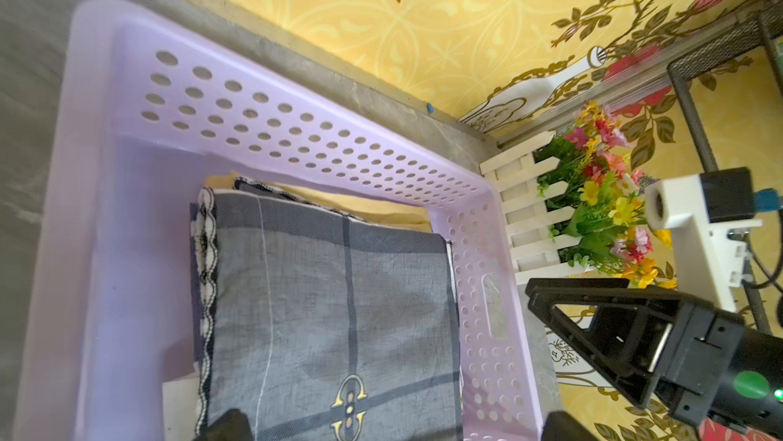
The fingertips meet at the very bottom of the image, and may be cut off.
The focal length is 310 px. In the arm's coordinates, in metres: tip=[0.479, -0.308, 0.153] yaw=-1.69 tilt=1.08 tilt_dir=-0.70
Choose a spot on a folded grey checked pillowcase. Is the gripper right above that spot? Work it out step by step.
Folded grey checked pillowcase: pixel (329, 319)
Spot straight below the gripper: (261, 408)
Error right in the image ≈ 0.042 m
Error up in the image ≈ 0.047 m
Image right, in the arm's axes = (cos(yaw), sin(yaw)) = (cos(-1.69), sin(-1.69)) = (-0.119, -0.993)
Image up, in the arm's axes = (-sin(yaw), cos(yaw)) = (0.993, -0.119)
Move = error right × image right + error up × image up = 0.042 × (-0.119, -0.993) + 0.047 × (0.993, -0.119) = (0.042, -0.047) m
Target = tip + move = (0.479, -0.308) + (0.042, -0.047) = (0.521, -0.355) m
Length of the move = √(0.042² + (-0.047)²) = 0.063 m
Lined up (within 0.02 m)? 0.063 ≥ 0.02, so no
